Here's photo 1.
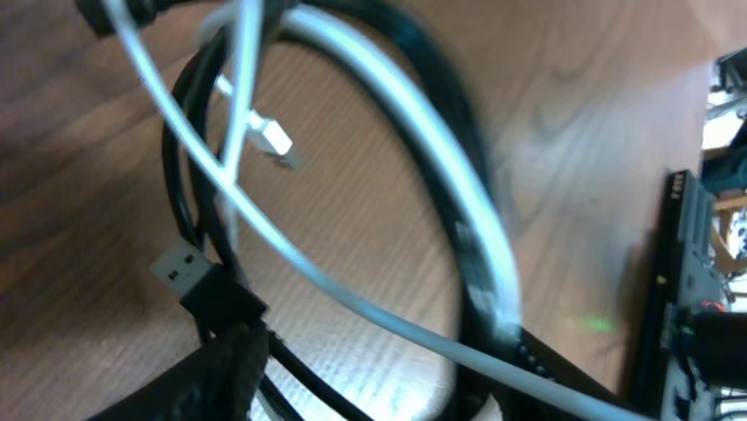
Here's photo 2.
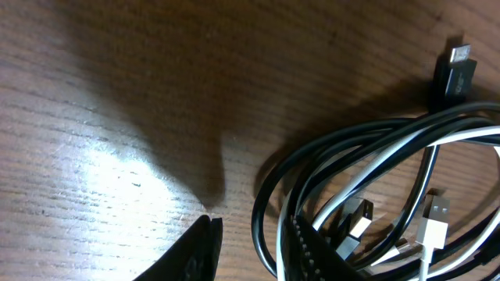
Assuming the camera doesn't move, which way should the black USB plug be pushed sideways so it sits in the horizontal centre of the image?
left
